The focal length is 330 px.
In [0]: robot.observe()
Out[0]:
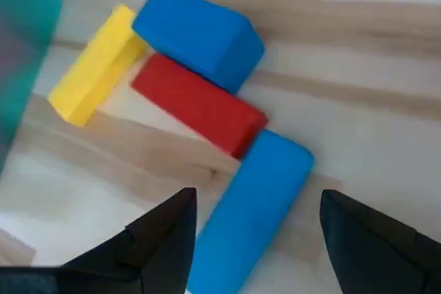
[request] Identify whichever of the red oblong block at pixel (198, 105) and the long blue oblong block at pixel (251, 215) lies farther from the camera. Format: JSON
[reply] {"result": "red oblong block"}
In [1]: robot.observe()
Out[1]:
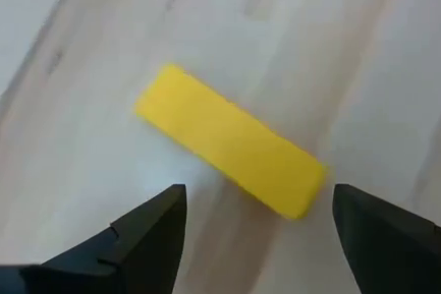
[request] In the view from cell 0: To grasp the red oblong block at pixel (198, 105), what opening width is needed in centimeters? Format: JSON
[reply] {"result_cm": 2.4}
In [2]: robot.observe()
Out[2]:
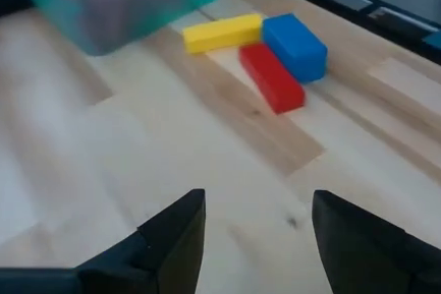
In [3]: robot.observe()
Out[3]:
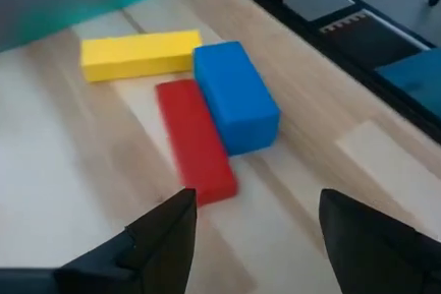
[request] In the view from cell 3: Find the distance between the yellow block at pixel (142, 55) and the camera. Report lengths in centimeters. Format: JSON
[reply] {"result_cm": 20.7}
